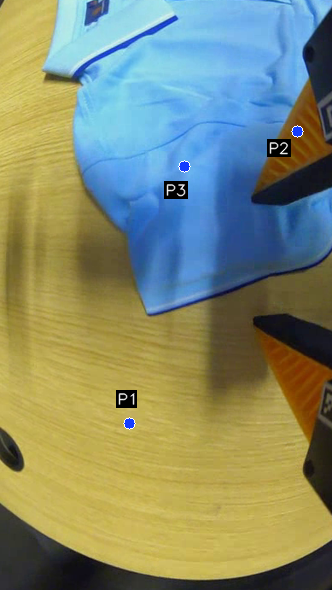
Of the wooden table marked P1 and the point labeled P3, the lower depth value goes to the point labeled P3.
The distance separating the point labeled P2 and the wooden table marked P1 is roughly 0.202 meters.
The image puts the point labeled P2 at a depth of 0.088 meters.
